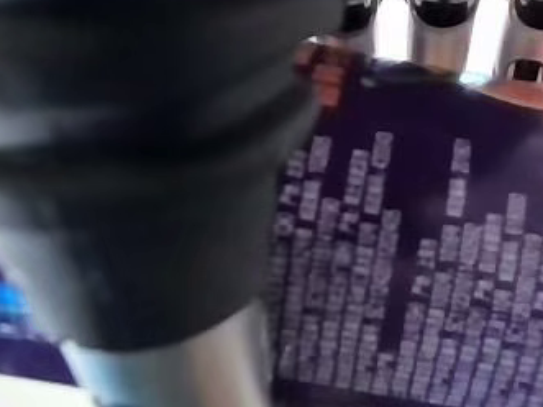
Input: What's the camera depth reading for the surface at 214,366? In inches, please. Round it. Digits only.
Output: 3
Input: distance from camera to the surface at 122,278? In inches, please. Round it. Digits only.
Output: 2
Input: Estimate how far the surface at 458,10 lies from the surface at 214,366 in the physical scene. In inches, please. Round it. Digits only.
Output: 4
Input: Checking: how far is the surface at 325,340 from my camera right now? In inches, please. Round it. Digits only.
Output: 3
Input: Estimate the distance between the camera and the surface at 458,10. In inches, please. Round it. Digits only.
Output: 4
